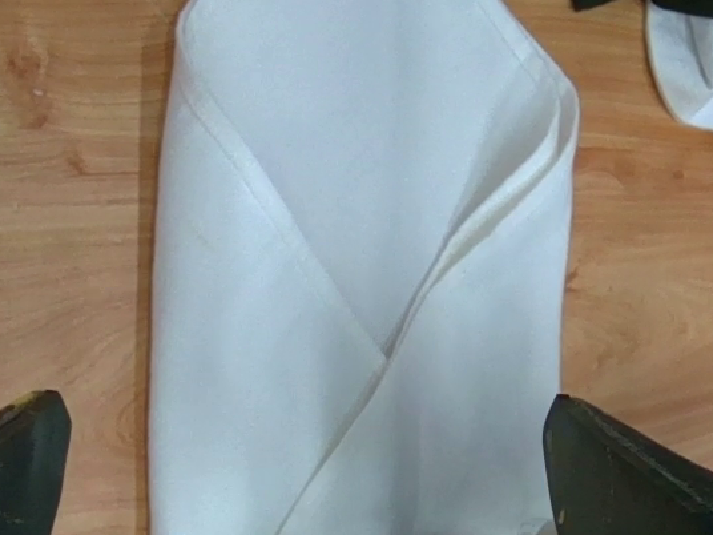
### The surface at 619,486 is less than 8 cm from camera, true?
no

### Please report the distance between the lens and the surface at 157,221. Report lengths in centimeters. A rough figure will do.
around 31 cm

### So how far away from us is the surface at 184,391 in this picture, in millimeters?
around 323 mm

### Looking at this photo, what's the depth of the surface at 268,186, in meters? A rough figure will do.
around 0.34 m

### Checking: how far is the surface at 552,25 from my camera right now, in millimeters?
around 435 mm

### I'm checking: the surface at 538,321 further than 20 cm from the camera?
yes

